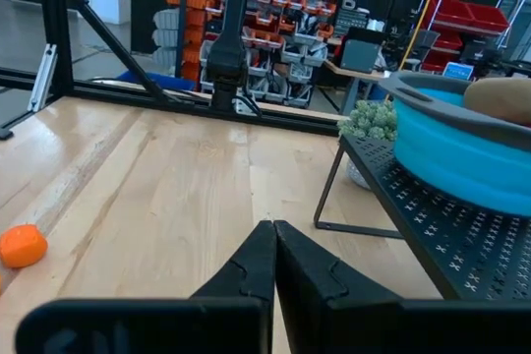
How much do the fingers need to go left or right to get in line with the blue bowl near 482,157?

166 millimeters to the right

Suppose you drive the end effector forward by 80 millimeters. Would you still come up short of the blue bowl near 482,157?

yes

